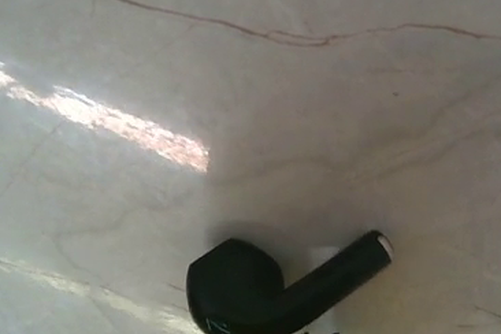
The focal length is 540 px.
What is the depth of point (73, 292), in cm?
9.7
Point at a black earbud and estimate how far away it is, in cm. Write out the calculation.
Position in the image: (242, 305)
Edges: (188, 294), (359, 286)
Apparent size = sqrt((359 - 188)**2 + (294 - 286)**2) = 171 px
Real size ~ 2.8 cm
Distance = focal length * real size / apparent size = 540 * 2.8 / 171 = 8.8 cm
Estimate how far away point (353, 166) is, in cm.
8.2
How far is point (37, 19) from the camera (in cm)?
7.4
